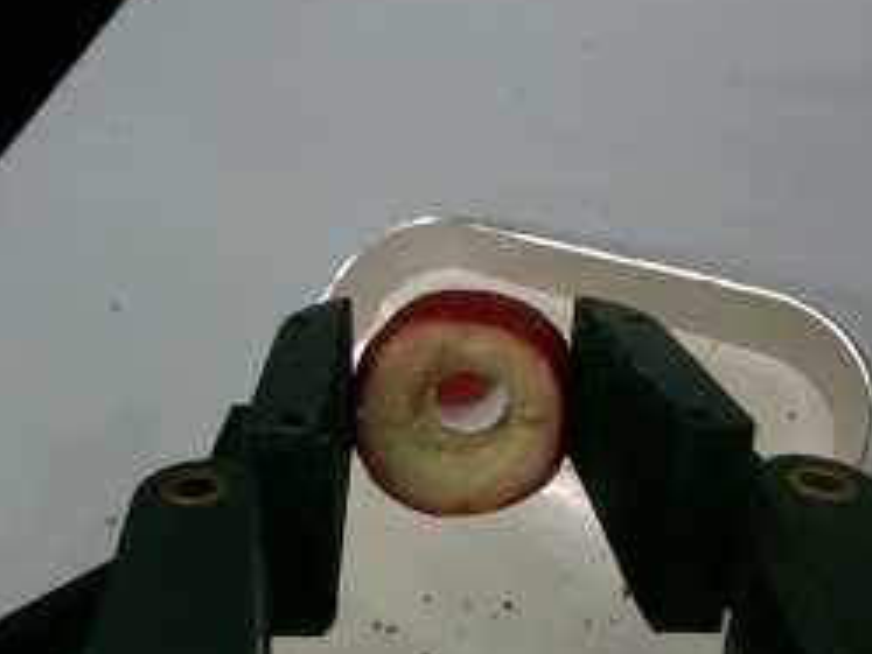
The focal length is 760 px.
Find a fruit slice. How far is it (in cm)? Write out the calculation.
Pixel: (464, 361)
Endpoints: (462, 292), (462, 512)
Apparent size = 512 - 292 = 220 px
True size ≈ 2.6 cm
Depth = focal length × true size / apparent size = 760 × 2.6 / 220 = 9.0 cm
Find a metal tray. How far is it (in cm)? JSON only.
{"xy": [488, 634], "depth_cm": 17.4}
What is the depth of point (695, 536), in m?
0.072
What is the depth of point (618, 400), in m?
0.083
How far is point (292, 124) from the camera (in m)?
0.326
